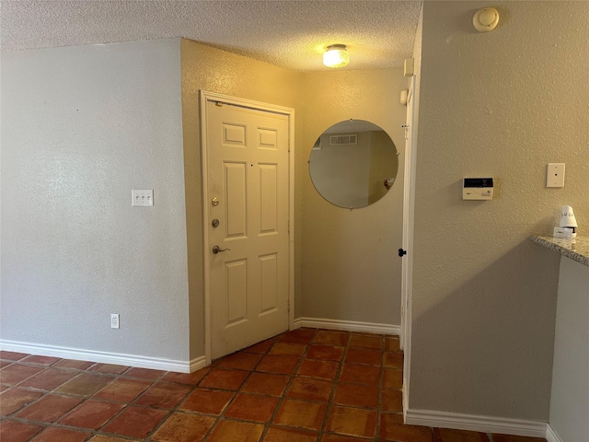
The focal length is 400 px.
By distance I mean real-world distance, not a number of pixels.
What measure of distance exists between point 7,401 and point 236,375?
4.36 ft

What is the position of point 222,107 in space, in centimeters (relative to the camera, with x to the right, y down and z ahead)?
(-49, -78, 271)

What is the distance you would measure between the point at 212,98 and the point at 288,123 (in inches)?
28.9

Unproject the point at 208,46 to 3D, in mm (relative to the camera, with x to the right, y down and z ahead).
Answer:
(-560, -1135, 2586)

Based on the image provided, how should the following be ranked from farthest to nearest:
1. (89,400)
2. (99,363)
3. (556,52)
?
(99,363) > (89,400) > (556,52)

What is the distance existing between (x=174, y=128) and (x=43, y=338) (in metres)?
1.85

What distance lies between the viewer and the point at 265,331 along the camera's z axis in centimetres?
318

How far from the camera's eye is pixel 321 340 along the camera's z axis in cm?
318

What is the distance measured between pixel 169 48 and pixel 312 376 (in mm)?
2277

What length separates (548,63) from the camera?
6.00 ft

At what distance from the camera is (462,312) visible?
2.02 meters

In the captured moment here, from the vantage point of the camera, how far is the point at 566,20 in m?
1.79

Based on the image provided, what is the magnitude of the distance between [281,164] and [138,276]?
1.34 m

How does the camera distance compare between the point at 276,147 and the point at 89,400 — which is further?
the point at 276,147

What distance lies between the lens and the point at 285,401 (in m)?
2.33

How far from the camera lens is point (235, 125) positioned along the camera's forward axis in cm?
281

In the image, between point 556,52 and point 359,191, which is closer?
point 556,52

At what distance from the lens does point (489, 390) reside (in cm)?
203

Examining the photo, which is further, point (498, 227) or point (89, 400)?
point (89, 400)

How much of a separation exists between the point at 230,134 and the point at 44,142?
128 cm

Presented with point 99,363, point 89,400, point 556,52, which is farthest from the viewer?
point 99,363

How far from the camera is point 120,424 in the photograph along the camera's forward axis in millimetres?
2113

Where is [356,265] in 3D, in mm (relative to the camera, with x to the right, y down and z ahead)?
(516, 371, 3301)
